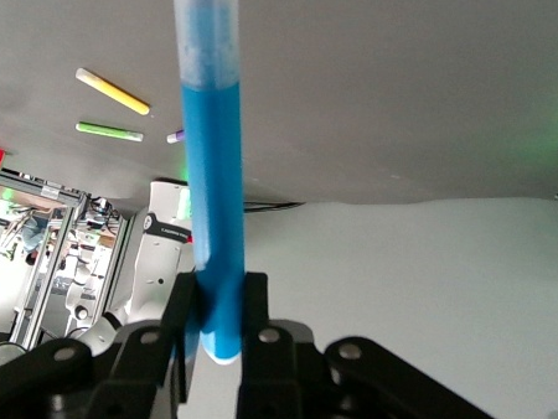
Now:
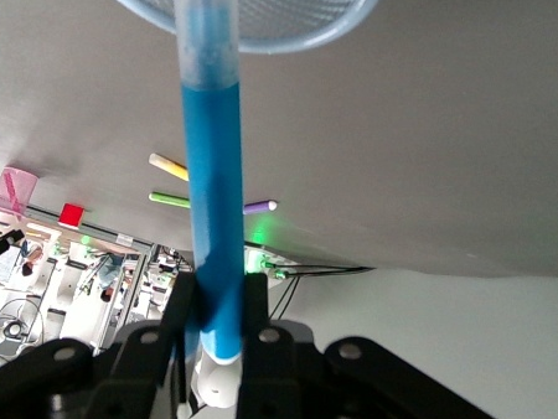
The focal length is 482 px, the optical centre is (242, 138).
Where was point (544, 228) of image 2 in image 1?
[464, 140]
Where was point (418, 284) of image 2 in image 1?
[344, 215]
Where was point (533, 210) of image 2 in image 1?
[456, 118]
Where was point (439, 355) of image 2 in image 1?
[362, 278]
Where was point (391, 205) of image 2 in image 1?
[323, 121]
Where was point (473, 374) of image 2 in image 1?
[392, 292]
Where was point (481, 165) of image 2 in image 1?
[412, 65]
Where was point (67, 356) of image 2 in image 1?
on the gripper
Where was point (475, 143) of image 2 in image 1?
[409, 36]
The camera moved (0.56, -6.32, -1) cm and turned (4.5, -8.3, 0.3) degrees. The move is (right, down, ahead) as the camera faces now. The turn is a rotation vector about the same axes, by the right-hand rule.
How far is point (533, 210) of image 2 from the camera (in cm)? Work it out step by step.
Match in image 1: (456, 118)
Lens distortion: small
Without the rotation = (456, 118) rotated by (-4.5, 8.3, -0.3) degrees = (546, 154)
Shift in y = 154 - 210 = -56 px
Pixels from centre = 154 - 138 = 16 px
Depth = (focal length * move down - pixels from centre * move ahead) / shift = (482 * (-6.32) - 16 * (-1)) / (-56) = (-3046.24 - (-16)) / (-56) = -3030.24 / (-56) = 54.1 cm
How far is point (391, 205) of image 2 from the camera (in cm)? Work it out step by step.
Match in image 1: (323, 121)
Lens distortion: small
Without the rotation = (323, 121) rotated by (-4.5, 8.3, -0.3) degrees = (397, 158)
Shift in y = 158 - 205 = -47 px
Pixels from centre = 158 - 138 = 20 px
Depth = (focal length * move down - pixels from centre * move ahead) / shift = (482 * (-6.32) - 20 * (-1)) / (-47) = (-3046.24 - (-20)) / (-47) = -3026.24 / (-47) = 64.4 cm
